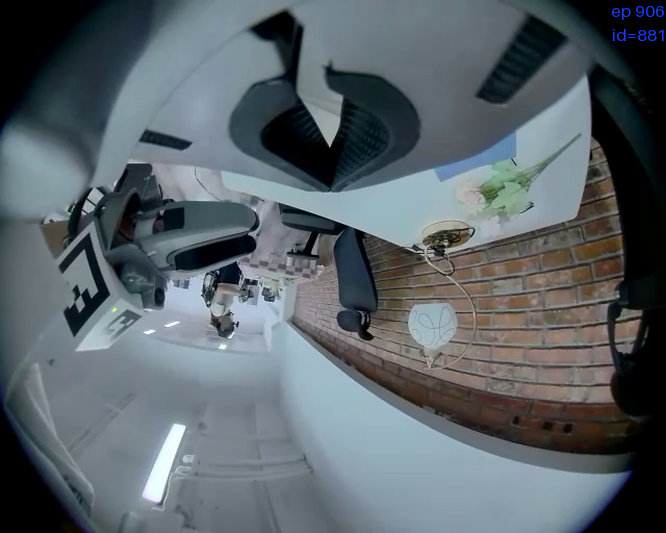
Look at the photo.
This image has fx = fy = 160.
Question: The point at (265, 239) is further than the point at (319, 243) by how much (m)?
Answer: 0.54

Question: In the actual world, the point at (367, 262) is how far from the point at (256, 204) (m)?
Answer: 1.53

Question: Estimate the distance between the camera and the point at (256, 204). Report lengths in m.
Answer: 1.64

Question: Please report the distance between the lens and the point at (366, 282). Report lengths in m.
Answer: 0.73

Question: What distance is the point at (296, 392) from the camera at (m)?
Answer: 1.57

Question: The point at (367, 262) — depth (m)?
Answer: 0.75

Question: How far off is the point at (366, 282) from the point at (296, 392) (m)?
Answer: 1.78

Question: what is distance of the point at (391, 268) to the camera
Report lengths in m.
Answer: 0.89

